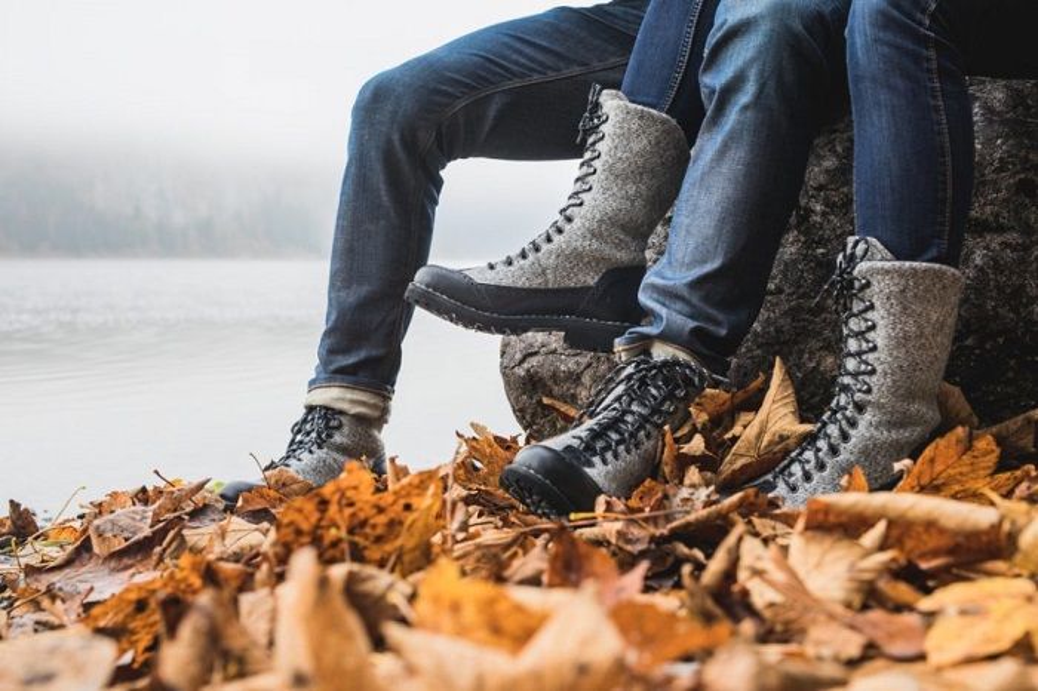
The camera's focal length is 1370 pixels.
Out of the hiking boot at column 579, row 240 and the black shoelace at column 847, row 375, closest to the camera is the black shoelace.
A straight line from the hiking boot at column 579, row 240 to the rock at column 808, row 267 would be 0.35 metres long.
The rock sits 1.80 metres from the camera.
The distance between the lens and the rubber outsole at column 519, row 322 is 1.65 metres.
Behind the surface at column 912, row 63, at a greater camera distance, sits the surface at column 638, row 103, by 0.25 metres.
